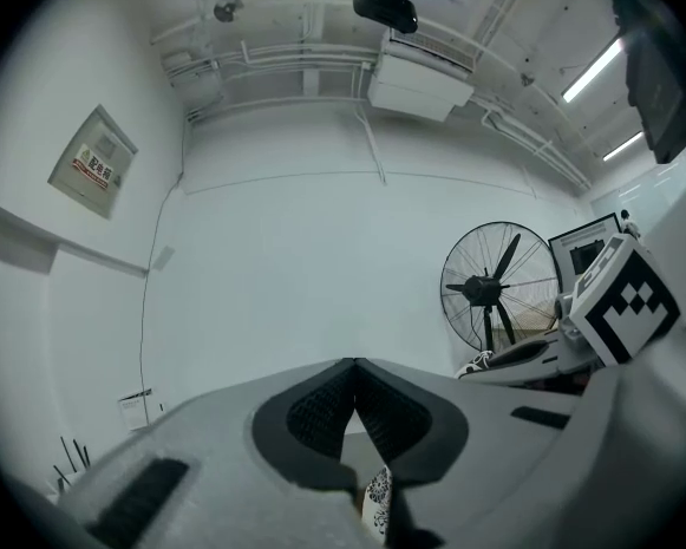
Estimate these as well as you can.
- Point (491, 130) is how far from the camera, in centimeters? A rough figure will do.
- 211 centimeters.
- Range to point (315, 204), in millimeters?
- 1287 millimeters.
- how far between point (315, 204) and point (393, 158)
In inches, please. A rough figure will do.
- 37 inches.
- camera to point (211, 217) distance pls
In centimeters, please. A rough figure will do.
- 116 centimeters.
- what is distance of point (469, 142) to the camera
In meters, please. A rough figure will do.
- 1.85 meters.
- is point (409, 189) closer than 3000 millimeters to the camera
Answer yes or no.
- Yes.
